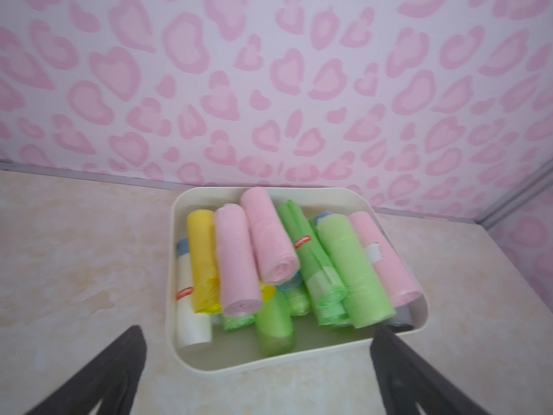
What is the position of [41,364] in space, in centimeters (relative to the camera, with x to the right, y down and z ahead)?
(-27.5, 17.2, 24.8)

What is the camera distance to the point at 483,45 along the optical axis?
0.386m

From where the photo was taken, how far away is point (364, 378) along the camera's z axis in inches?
13.33

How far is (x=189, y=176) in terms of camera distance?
49.1cm

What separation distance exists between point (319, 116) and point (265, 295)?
0.308 m

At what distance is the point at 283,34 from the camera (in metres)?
0.340

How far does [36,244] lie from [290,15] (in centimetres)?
49.2

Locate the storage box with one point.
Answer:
(237, 363)

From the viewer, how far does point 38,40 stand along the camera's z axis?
0.302 m

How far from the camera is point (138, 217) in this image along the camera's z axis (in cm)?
40.2

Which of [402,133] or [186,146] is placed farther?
[402,133]

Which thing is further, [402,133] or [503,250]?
[503,250]

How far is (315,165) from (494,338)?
16.99 inches

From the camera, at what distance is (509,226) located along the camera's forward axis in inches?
25.38

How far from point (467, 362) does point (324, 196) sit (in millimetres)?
337

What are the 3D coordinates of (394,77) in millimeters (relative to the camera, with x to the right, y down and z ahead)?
(194, -202, 402)

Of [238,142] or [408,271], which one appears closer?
[408,271]

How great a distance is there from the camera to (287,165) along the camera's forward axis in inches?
19.65
